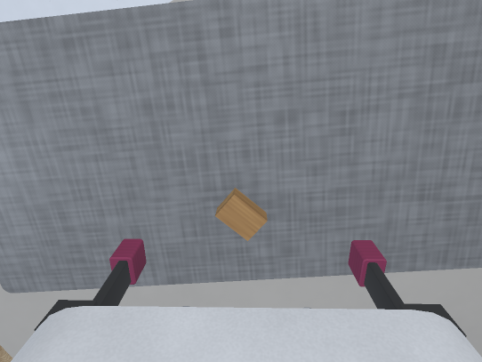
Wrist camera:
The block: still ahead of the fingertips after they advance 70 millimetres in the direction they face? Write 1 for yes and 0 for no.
1
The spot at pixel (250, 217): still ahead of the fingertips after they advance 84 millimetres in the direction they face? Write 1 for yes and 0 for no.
1
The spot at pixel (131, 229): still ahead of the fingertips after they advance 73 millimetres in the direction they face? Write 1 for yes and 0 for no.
1
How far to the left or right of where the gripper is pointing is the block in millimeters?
Left 4 millimetres.
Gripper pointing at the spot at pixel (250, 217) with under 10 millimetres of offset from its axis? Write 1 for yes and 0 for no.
0
